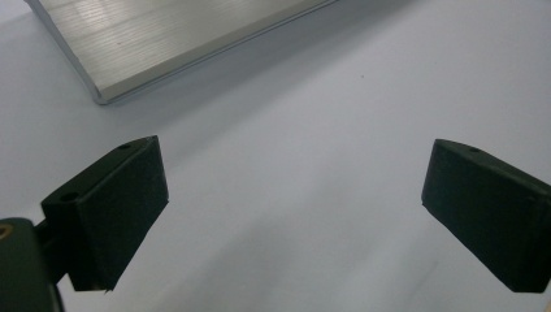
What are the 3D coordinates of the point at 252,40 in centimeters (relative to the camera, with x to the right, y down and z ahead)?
(-2.0, -9.9, 24.1)

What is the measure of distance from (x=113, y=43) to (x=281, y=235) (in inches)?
7.37

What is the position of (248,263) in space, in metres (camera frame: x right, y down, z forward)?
(-0.013, 0.053, 0.140)

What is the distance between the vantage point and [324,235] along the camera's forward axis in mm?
149

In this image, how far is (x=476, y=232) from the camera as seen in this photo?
0.074 m

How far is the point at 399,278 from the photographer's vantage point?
0.138 m

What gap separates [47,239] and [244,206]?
0.335 ft

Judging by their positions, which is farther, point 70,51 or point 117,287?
point 70,51

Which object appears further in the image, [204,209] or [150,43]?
[150,43]

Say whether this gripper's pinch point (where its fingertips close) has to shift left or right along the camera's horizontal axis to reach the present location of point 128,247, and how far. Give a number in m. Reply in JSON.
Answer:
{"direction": "left", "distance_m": 0.049}

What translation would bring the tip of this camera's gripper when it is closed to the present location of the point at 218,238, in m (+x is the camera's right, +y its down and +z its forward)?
(-0.039, 0.041, 0.034)

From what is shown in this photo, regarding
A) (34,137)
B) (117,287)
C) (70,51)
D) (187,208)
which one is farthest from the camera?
(70,51)

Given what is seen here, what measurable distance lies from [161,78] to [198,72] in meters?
0.027

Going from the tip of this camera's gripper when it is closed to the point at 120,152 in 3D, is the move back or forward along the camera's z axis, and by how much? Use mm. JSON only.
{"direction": "back", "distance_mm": 30}

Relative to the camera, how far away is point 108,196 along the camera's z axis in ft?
0.222

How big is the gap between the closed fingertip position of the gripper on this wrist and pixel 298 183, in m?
0.056

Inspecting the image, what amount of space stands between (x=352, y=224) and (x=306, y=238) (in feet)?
0.089

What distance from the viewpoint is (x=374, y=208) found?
158mm

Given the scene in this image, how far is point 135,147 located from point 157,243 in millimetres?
79

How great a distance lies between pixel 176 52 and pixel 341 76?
0.413ft

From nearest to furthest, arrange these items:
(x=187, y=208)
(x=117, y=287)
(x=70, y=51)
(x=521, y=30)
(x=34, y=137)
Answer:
(x=117, y=287) < (x=187, y=208) < (x=34, y=137) < (x=70, y=51) < (x=521, y=30)

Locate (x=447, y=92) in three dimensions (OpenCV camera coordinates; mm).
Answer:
(132, -48, 215)

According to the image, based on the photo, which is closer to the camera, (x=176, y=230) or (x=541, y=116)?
(x=176, y=230)

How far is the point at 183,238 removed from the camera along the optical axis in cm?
14.5

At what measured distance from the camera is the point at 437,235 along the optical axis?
0.495ft

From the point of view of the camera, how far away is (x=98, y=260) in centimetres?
6.4

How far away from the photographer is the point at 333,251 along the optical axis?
0.473 feet
